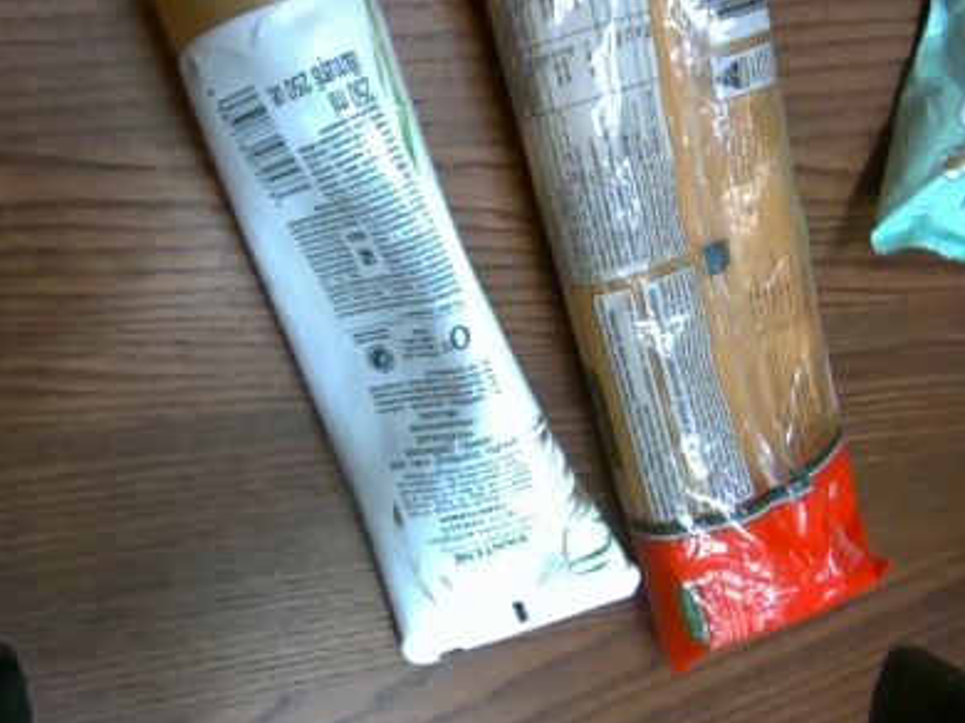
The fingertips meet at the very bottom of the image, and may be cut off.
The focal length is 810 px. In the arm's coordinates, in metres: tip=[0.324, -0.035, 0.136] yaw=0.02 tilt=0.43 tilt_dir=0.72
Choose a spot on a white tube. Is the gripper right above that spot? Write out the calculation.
White tube: pixel (382, 330)
Spot straight below the gripper: (262, 430)
Error right in the picture ≈ 0.026 m
Error up in the picture ≈ 0.031 m
Picture right, in the arm's axes = (cos(yaw), sin(yaw)) = (cos(0.02), sin(0.02)) = (1.000, 0.020)
Picture up, in the arm's axes = (-sin(yaw), cos(yaw)) = (-0.020, 1.000)
Move = error right × picture right + error up × picture up = 0.026 × (1.000, 0.020) + 0.031 × (-0.020, 1.000) = (0.025, 0.032) m
Goal = tip + move = (0.324, -0.035) + (0.025, 0.032) = (0.349, -0.003) m
Distance to move = √(0.025² + 0.032²) = 0.041 m
Lined up (within 0.02 m)? 0.041 ≥ 0.02, so no
